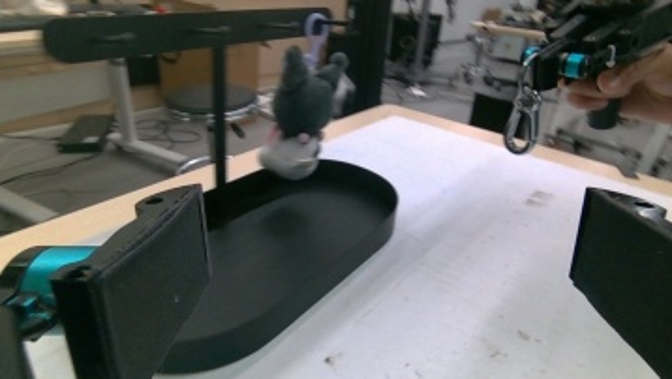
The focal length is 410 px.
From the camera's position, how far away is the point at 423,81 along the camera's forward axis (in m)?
3.739

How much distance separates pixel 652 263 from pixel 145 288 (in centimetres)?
8.7

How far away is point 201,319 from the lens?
0.294 metres

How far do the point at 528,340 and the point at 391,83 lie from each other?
3.522 m

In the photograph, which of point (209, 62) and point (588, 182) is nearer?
point (588, 182)

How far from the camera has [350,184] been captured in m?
0.476

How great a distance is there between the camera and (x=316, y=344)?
28.4cm

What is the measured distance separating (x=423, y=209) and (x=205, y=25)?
28.5cm

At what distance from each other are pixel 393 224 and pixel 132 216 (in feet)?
0.876

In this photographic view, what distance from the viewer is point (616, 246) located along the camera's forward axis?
8.1cm

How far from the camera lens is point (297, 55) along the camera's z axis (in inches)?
14.19

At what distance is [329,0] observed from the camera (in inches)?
129.63

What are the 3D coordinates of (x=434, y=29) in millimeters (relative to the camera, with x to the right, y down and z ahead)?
(959, -1560, 3890)

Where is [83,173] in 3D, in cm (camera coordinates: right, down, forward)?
(-110.4, -7.0, 181.1)

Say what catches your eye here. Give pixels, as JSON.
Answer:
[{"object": "metal carabiner clip", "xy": [517, 126]}]

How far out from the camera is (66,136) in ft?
6.714

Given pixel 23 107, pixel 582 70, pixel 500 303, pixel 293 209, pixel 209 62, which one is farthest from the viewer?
pixel 209 62

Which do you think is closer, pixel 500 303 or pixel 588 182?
pixel 500 303
